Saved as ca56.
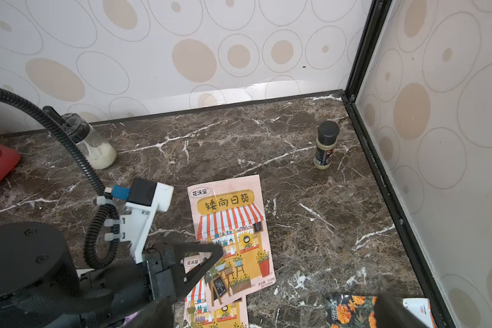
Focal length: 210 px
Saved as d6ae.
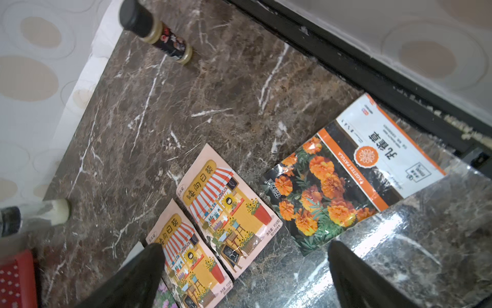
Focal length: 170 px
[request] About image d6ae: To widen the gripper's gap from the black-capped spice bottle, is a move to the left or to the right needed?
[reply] right
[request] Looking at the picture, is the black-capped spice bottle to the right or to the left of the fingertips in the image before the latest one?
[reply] right
